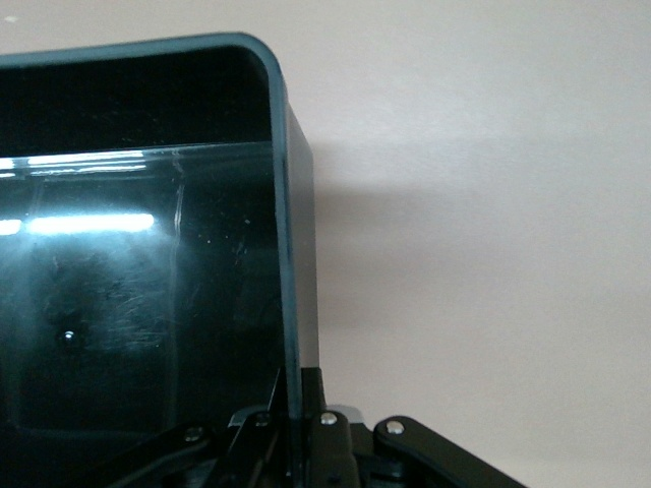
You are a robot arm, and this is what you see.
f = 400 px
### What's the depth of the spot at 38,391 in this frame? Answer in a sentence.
The spot at 38,391 lies at roughly 240 millimeters from the camera.

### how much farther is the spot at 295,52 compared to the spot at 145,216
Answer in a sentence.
Measured from the camera, the spot at 295,52 sits behind the spot at 145,216 by 68 millimeters.

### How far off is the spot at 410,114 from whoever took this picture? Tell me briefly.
The spot at 410,114 is at a depth of 299 millimeters.

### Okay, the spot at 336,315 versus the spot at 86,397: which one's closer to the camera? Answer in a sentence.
Of the spot at 336,315 and the spot at 86,397, nearest the camera position is the spot at 86,397.

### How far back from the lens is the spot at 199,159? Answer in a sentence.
The spot at 199,159 appears at a camera distance of 224 millimeters.

